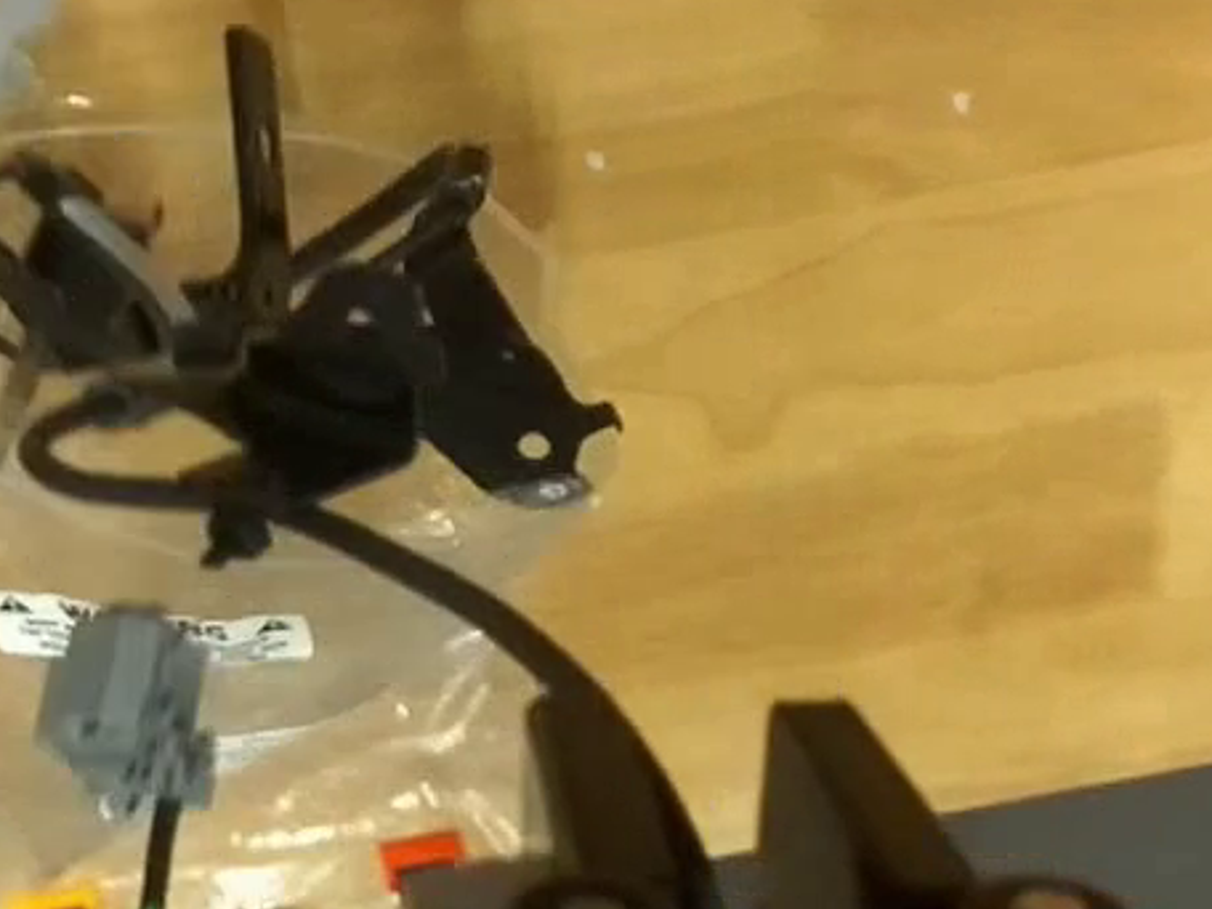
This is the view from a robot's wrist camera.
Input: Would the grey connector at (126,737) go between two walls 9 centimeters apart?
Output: Yes.
